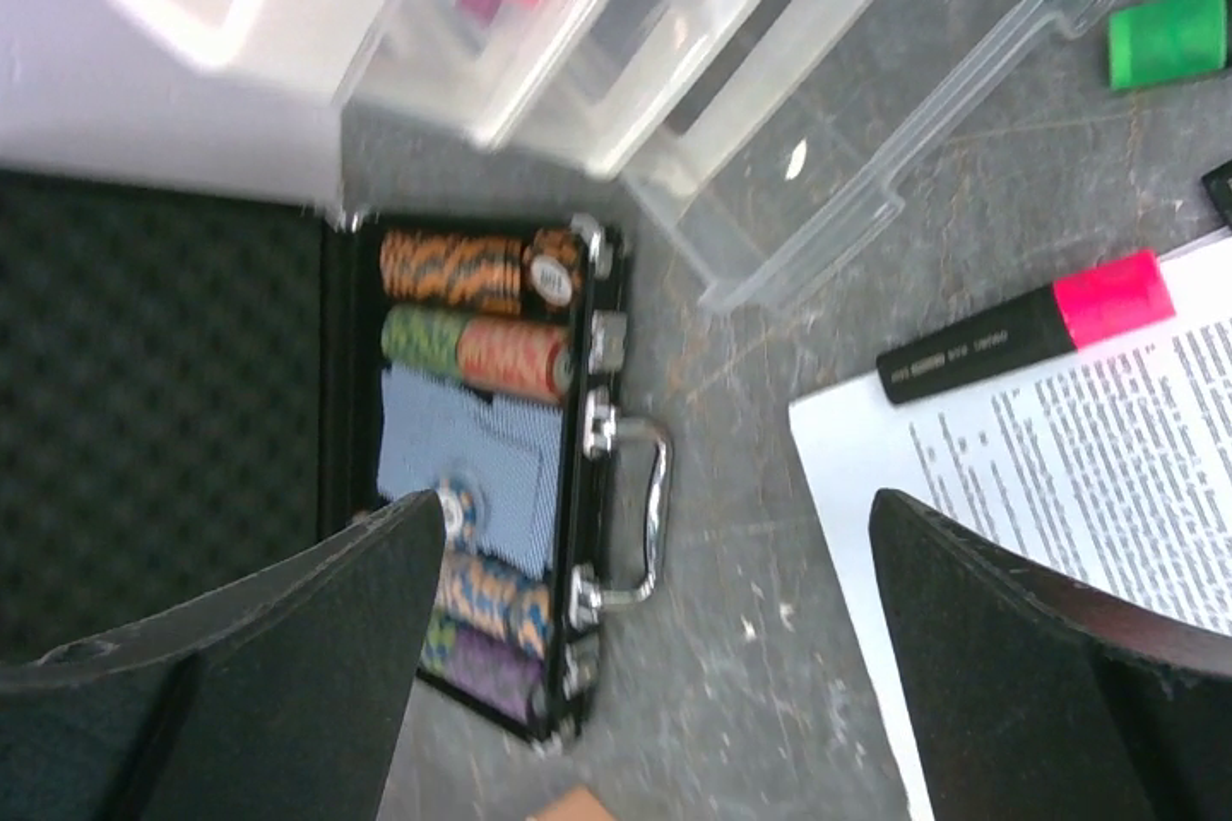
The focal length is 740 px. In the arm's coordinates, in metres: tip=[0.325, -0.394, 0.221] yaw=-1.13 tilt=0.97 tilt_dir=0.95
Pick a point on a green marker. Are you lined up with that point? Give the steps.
Green marker: at (1174, 38)
Where the gripper would land, going straight down: (938, 425)
Gap right in the image ≈ 0.078 m
Gap up in the image ≈ 0.135 m
Image right, in the arm's axes = (cos(yaw), sin(yaw)) = (cos(-1.13), sin(-1.13)) = (0.427, -0.904)
Image up, in the arm's axes = (-sin(yaw), cos(yaw)) = (0.904, 0.427)
Move = gap right × image right + gap up × image up = 0.078 × (0.427, -0.904) + 0.135 × (0.904, 0.427) = (0.155, -0.013) m
New position = tip + move = (0.325, -0.394) + (0.155, -0.013) = (0.480, -0.407) m
Length of the move = √(0.155² + (-0.013)²) = 0.156 m
Lined up (within 0.02 m)? 0.156 ≥ 0.02, so no
